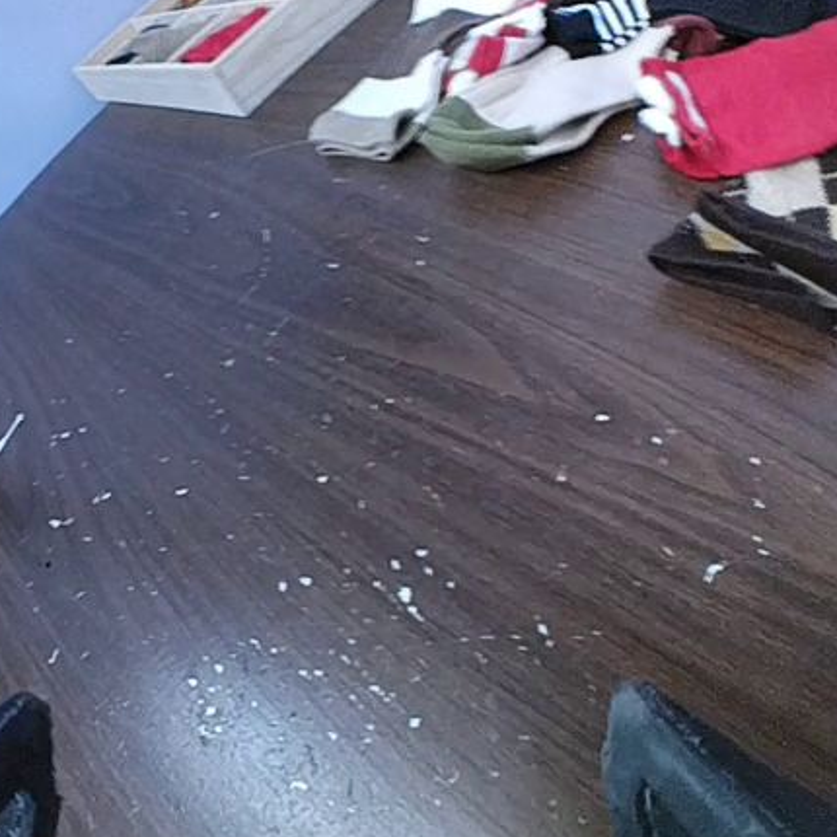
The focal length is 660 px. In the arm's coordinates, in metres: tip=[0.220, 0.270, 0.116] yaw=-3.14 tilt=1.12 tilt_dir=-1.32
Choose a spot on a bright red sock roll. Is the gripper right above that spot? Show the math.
Bright red sock roll: pixel (765, 106)
Spot straight below the gripper: (504, 767)
Gap right in the picture ≈ 0.169 m
Gap up in the picture ≈ 0.215 m
Picture right, in the arm's axes = (cos(yaw), sin(yaw)) = (cos(-3.14), sin(-3.14)) = (-1.000, -0.002)
Picture up, in the arm's axes = (-sin(yaw), cos(yaw)) = (0.002, -1.000)
Move = gap right × picture right + gap up × picture up = 0.169 × (-1.000, -0.002) + 0.215 × (0.002, -1.000) = (-0.169, -0.215) m
New position = tip + move = (0.220, 0.270) + (-0.169, -0.215) = (0.051, 0.055) m
Distance to move = √((-0.169)² + (-0.215)²) = 0.273 m
Lined up (within 0.02 m)? 0.273 ≥ 0.02, so no
